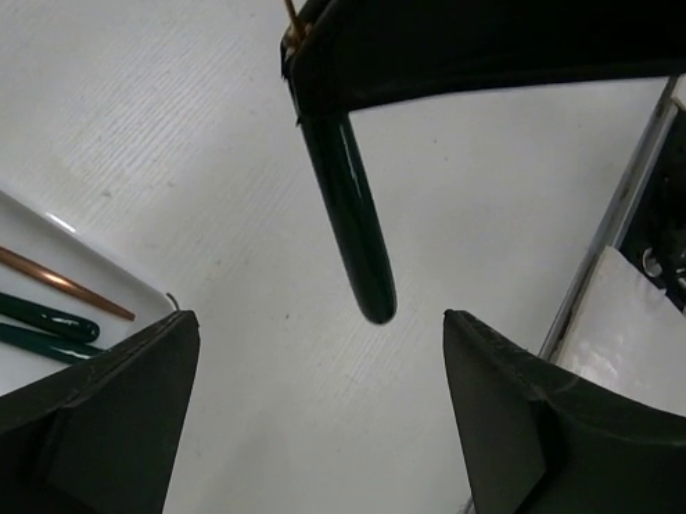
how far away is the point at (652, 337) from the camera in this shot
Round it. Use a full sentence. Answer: The z-distance from the camera to the point at (652, 337) is 0.55 meters.
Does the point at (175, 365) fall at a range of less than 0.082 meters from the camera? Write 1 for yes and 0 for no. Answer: 0
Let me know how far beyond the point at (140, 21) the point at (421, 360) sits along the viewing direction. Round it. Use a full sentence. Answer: The depth gap between the point at (140, 21) and the farther point at (421, 360) is 0.07 meters.
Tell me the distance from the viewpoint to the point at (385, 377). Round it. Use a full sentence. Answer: Relative to the camera, the point at (385, 377) sits at a depth of 0.42 meters.
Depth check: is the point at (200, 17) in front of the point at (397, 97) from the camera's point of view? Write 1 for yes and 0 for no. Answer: 0
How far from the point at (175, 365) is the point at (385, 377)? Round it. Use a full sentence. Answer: The point at (175, 365) lies at a distance from the point at (385, 377) of about 0.31 meters.
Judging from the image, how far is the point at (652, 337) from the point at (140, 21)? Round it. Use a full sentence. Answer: The 3D distance between the point at (652, 337) and the point at (140, 21) comes to 0.54 meters.
